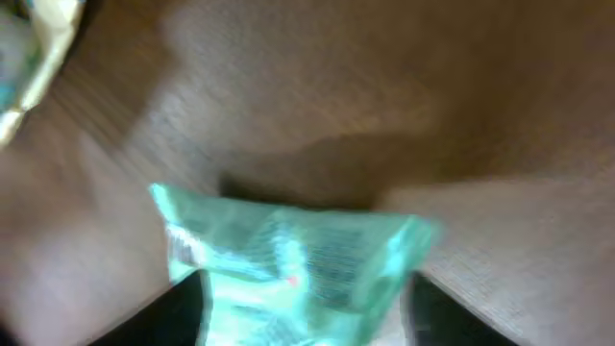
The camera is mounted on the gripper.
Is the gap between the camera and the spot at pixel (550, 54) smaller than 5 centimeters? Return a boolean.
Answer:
false
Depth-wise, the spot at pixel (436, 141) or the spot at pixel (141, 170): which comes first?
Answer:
the spot at pixel (436, 141)
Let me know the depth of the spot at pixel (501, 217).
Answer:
11.0 centimeters
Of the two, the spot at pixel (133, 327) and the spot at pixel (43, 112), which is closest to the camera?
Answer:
the spot at pixel (133, 327)
